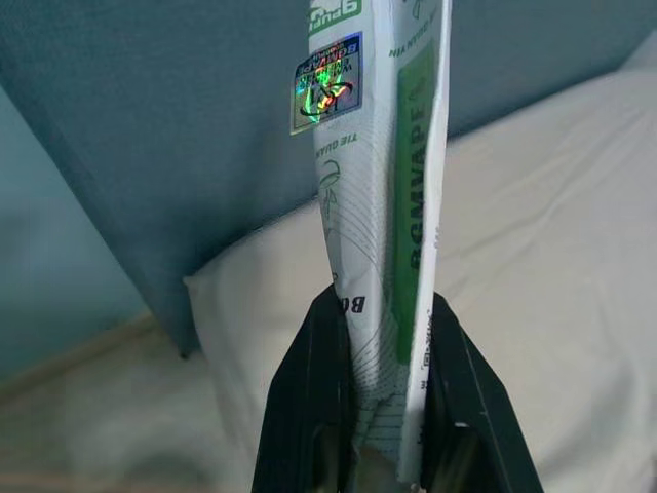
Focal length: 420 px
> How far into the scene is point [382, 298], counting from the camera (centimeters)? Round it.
8 cm
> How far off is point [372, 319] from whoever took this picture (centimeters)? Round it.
8 cm
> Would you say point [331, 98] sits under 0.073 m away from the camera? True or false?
False
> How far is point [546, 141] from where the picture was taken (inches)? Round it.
20 in
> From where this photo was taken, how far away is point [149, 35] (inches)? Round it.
9 in
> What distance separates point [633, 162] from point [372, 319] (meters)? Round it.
0.60 m
